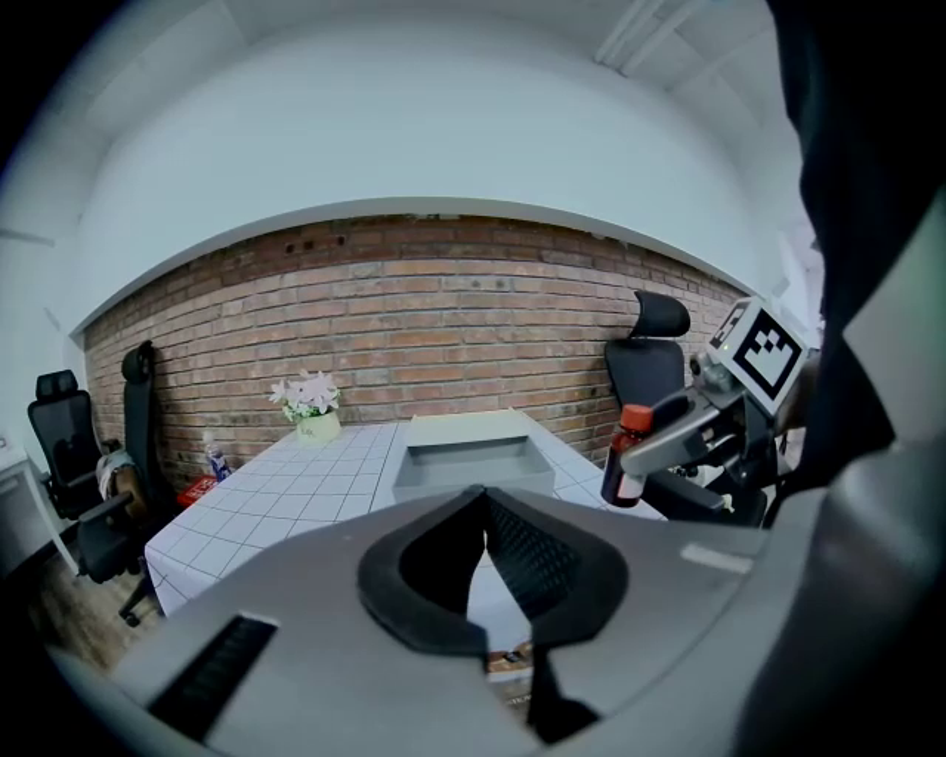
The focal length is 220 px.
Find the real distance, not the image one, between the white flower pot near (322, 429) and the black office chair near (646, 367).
Approximately 113.5 cm.
